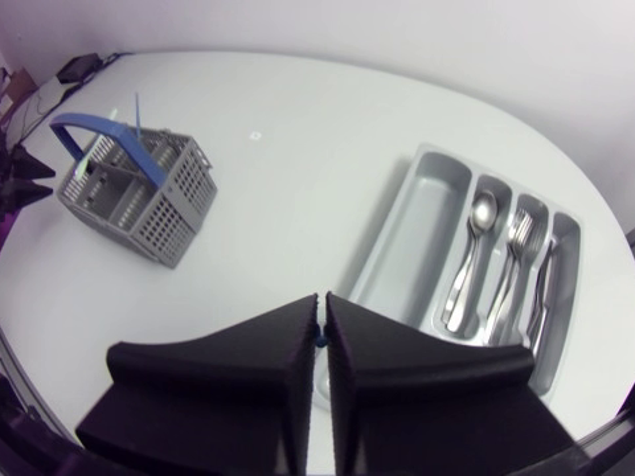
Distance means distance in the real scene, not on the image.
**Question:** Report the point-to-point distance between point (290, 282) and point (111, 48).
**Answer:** 112.8 cm or so.

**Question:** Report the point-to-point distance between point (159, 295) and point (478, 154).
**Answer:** 54.9 cm or so.

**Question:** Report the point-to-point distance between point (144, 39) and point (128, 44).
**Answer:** 10.9 cm or so.

